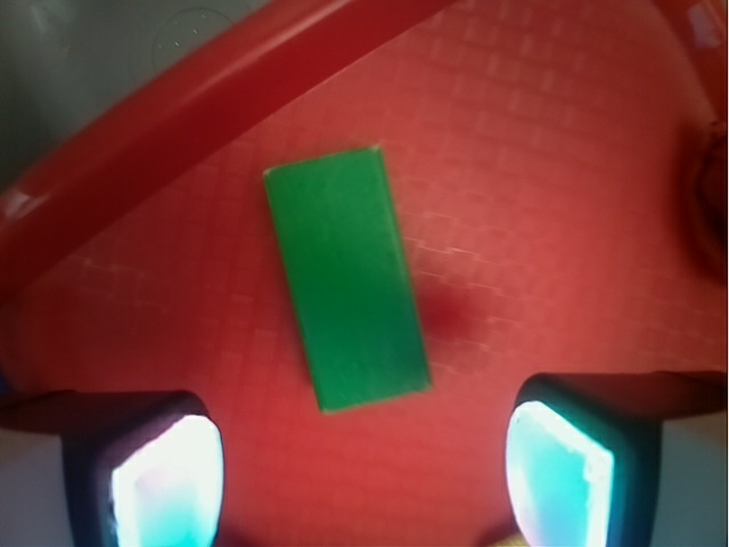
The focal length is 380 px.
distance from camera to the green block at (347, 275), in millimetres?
Close to 90 millimetres.
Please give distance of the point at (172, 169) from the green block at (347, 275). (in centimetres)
My estimate is 5.4 centimetres.
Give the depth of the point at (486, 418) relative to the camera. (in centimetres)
That's 11.0 centimetres.
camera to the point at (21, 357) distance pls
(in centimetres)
That's 10.1 centimetres.
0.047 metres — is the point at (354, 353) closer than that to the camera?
Nope
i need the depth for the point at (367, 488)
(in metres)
0.110 metres.
